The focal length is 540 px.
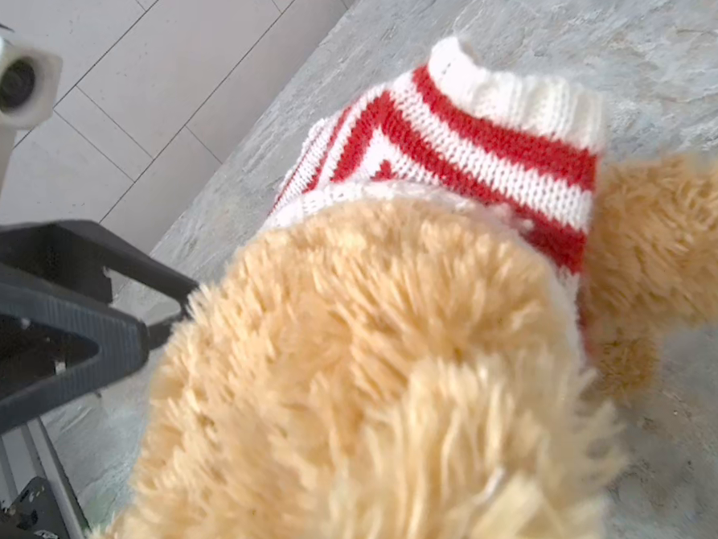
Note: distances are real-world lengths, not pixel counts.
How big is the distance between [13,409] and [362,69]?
21.15 inches

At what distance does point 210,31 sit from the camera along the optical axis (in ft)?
2.369

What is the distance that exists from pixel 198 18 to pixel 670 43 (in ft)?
1.869

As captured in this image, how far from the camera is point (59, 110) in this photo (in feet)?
2.119

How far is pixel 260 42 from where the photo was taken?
764mm

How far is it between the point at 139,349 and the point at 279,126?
0.522 meters

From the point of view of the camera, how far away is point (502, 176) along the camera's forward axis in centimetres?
13.2

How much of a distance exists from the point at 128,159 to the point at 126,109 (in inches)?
2.35

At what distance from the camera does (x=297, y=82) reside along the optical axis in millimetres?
716

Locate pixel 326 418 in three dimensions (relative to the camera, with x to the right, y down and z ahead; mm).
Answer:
(-5, 22, 88)

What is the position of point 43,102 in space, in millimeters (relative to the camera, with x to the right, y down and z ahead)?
(-128, -64, 221)

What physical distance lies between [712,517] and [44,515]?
49.2 cm

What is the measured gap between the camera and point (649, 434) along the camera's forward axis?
26.6 centimetres

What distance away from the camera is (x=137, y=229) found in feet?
2.399

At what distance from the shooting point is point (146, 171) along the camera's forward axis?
71.8cm

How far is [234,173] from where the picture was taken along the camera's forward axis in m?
0.669

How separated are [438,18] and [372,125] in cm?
51.5

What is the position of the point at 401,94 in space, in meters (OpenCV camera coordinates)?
(0.012, -0.048, 0.156)
